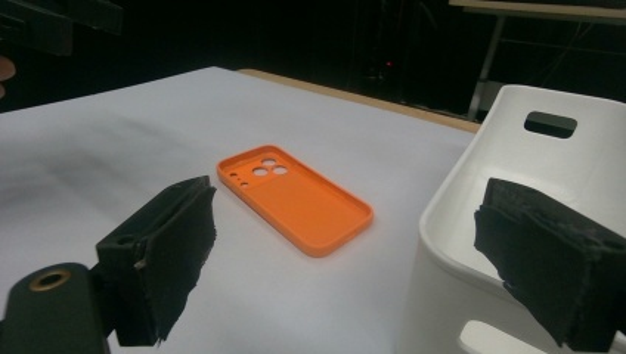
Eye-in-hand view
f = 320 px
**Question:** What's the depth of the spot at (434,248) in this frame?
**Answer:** 117 mm.

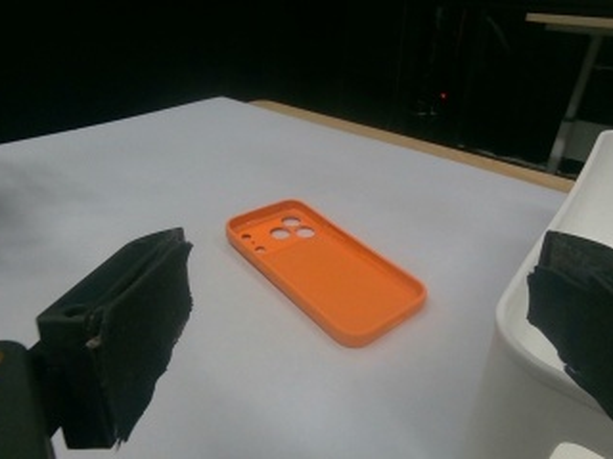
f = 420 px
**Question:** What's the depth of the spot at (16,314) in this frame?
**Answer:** 258 mm.

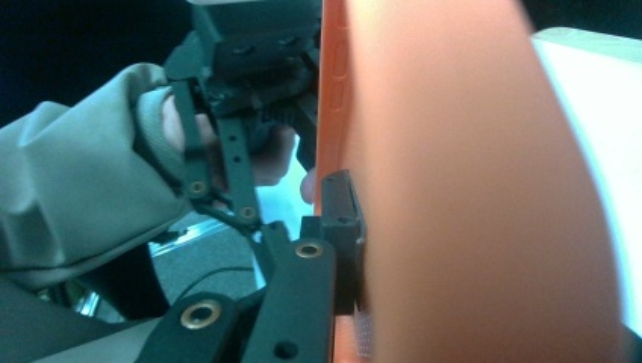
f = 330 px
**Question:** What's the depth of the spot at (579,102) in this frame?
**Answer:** 364 mm.

